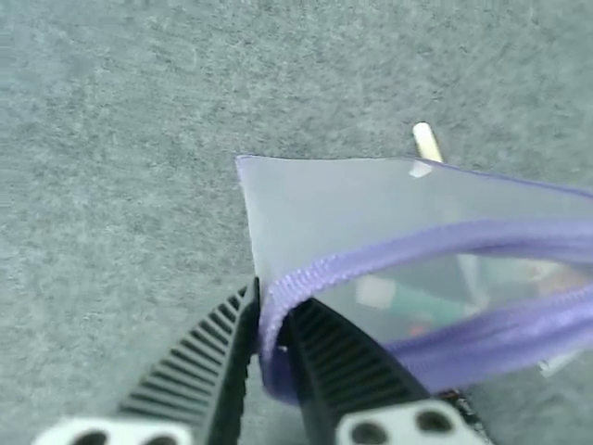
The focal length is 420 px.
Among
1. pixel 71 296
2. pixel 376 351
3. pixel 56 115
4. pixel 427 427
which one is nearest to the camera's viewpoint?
pixel 427 427

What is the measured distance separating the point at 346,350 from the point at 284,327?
2.2 centimetres

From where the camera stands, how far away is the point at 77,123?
30.4cm

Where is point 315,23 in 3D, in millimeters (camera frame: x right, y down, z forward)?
(16, -159, 334)

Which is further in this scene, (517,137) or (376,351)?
(517,137)

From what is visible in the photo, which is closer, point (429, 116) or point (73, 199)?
point (73, 199)

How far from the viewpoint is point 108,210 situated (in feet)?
0.955

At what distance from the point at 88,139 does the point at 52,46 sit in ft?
0.272

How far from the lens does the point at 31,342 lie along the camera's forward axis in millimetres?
269

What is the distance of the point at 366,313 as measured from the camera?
0.867ft

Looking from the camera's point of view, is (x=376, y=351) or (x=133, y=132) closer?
(x=376, y=351)

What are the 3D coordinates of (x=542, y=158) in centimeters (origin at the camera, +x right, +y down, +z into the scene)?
(18.9, -4.9, 32.1)

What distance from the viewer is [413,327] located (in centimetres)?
26.0

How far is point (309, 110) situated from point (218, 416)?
10.61 inches

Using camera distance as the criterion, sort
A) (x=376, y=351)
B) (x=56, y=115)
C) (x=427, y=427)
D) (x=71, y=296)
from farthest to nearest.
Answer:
(x=56, y=115) → (x=71, y=296) → (x=376, y=351) → (x=427, y=427)

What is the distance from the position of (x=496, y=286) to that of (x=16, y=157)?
1.101ft

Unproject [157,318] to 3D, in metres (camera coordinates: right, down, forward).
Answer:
(-0.090, 0.063, 0.277)

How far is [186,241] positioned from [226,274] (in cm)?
3.6

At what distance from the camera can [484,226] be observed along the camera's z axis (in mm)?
106

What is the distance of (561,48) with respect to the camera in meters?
0.344

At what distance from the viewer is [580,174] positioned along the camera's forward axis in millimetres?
320

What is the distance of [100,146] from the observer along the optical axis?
301 mm

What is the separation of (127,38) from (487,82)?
0.927 feet
